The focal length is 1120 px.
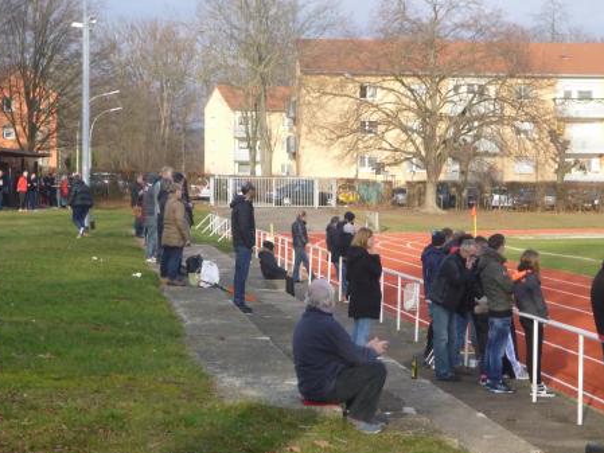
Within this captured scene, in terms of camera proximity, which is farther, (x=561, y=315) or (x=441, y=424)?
(x=561, y=315)

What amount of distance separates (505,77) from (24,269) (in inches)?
1803

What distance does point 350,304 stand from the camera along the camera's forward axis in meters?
13.4

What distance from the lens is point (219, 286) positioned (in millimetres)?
20875

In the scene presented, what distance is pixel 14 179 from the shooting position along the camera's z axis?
5271 centimetres

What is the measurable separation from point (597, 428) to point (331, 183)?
52.7 meters

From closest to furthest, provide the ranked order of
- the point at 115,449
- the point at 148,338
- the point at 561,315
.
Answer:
the point at 115,449 → the point at 148,338 → the point at 561,315

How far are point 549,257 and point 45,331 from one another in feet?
89.4

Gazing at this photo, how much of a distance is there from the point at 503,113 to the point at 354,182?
38.4 feet

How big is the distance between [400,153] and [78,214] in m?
37.3

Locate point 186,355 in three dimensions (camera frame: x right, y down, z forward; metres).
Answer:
(-1.26, 1.41, 12.23)

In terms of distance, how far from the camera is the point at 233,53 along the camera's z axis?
2693 inches

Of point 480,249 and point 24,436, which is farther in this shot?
point 480,249

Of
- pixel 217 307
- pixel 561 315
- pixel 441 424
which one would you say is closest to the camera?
pixel 441 424

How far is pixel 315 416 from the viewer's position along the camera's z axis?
931 cm

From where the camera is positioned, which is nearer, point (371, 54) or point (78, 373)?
point (78, 373)

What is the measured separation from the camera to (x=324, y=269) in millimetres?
29118

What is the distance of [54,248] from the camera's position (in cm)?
2520

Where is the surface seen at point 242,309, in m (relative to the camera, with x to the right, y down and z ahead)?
(-0.95, 1.34, 18.01)

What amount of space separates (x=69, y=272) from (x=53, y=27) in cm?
4409

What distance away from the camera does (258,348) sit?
13.0 m

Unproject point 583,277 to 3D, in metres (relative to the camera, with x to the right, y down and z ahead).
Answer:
(7.54, 1.37, 29.73)

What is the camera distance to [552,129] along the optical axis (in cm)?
6224
